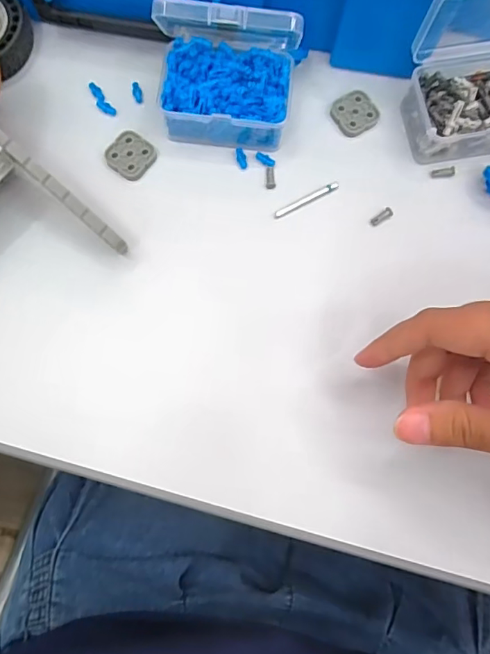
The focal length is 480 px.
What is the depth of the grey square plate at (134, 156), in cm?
28.7
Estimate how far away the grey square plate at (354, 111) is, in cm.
29.6
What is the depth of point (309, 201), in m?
0.285
